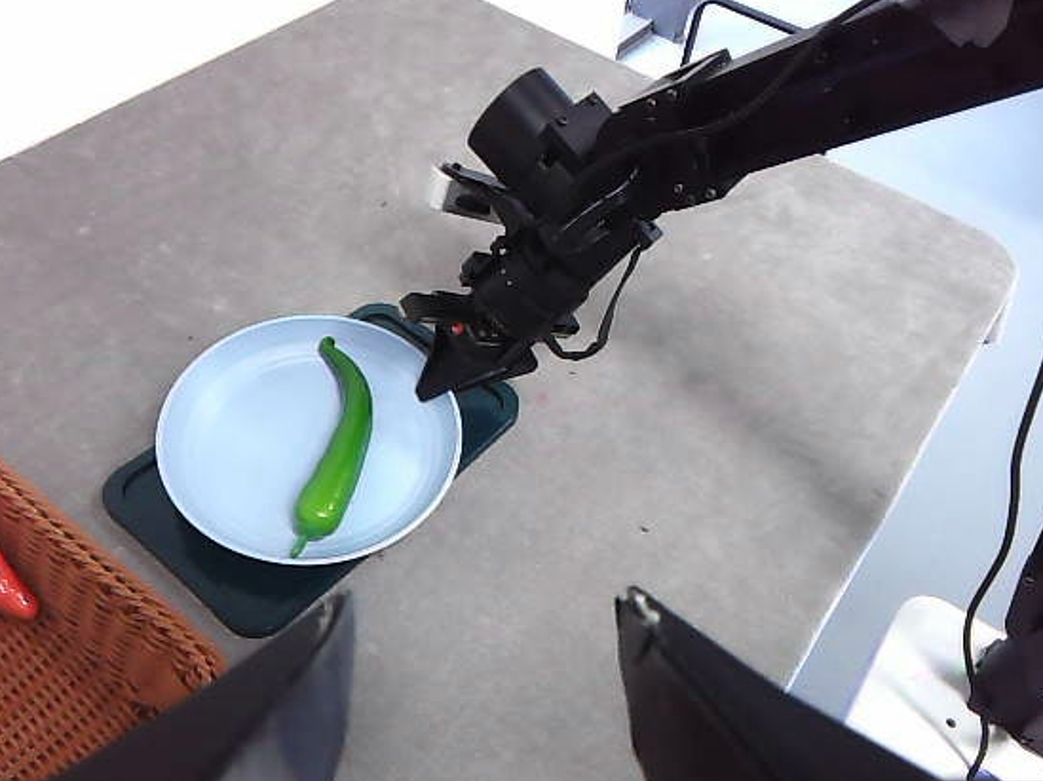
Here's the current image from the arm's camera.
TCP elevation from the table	37.7cm.
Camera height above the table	49.9cm.
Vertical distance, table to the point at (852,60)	31.6cm.
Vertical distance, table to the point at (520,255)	15.7cm.
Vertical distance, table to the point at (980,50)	34.0cm.
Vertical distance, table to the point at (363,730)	0.0cm.
